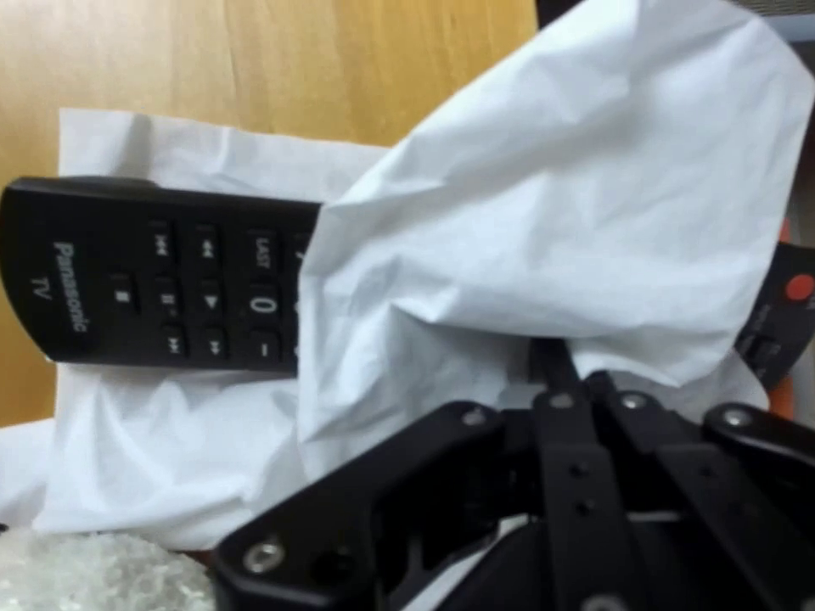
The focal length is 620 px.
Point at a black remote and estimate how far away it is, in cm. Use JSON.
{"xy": [147, 270], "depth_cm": 14.8}
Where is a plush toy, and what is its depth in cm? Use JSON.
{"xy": [3, 569], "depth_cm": 12.8}
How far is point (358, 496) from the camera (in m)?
0.10
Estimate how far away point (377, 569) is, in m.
0.09
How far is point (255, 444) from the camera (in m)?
0.17
